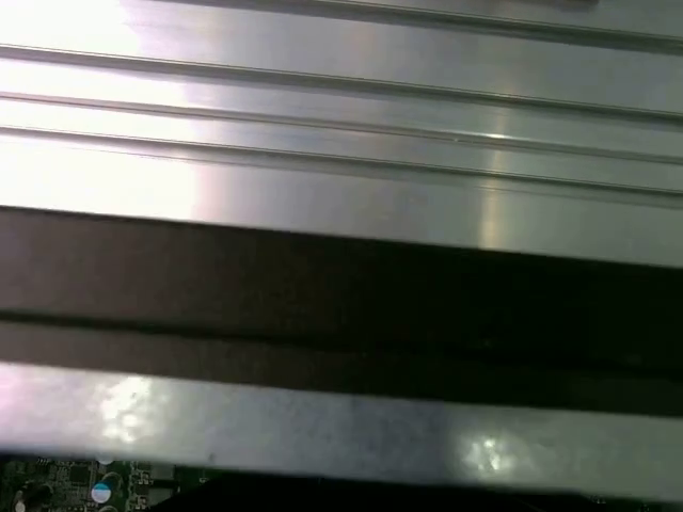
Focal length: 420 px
Compute the depth of point (x=645, y=44) in camera coordinates. Give it in centimetres.
Answer:
21.2
Would you say point (x=649, y=157) lies more than 27cm from where the camera is? (Y/N)
Answer:
N
Distance from point (x=542, y=134) to point (x=645, y=44)? Give it in centimetres.
Answer:
7.2
I'd like the distance from the camera to point (x=88, y=132). Give it in centimetres.
Answer:
20.1
Please tell me the depth of point (x=542, y=134) as seen from the camera. Give it in centimetres.
Answer:
20.8
